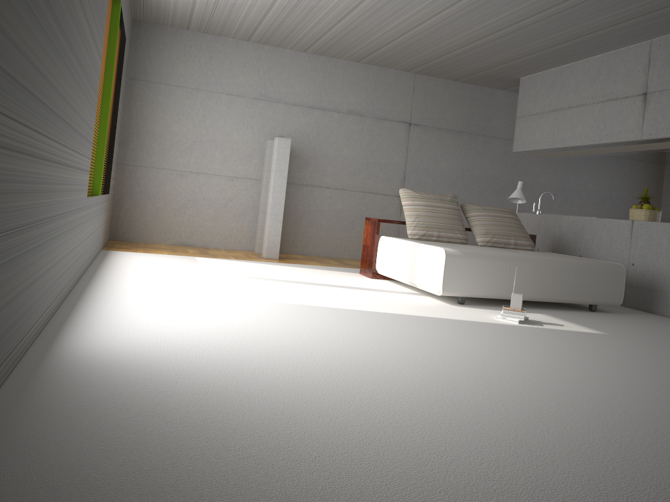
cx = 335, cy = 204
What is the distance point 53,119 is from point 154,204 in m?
5.90

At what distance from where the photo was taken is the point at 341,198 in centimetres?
923

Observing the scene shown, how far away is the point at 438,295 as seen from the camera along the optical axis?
5.97m

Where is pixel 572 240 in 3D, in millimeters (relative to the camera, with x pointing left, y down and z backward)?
(-3156, 471, -7675)

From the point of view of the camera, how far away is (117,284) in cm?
462

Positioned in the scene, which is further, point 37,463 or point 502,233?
point 502,233

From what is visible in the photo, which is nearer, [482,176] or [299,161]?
[299,161]

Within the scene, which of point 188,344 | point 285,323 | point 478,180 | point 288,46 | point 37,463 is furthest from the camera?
point 478,180

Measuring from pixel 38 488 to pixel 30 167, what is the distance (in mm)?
1224

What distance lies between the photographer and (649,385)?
3166 mm

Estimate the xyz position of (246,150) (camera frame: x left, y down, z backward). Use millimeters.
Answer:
(1330, -829, -8744)

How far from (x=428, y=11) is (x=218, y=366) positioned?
17.0ft

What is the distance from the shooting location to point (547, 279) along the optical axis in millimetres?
5702

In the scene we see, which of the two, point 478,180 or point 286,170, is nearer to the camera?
point 286,170

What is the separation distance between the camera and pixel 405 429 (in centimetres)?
214

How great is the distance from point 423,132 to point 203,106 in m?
3.61

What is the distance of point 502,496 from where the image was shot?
169cm

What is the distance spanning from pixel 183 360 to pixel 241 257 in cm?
506

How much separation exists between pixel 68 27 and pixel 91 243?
301 cm

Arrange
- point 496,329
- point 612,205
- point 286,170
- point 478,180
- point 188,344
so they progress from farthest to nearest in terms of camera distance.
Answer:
1. point 612,205
2. point 478,180
3. point 286,170
4. point 496,329
5. point 188,344

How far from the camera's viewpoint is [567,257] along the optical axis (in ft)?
21.0

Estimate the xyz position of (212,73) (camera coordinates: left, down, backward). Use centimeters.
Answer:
(181, -194, -856)

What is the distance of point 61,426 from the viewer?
6.07 feet
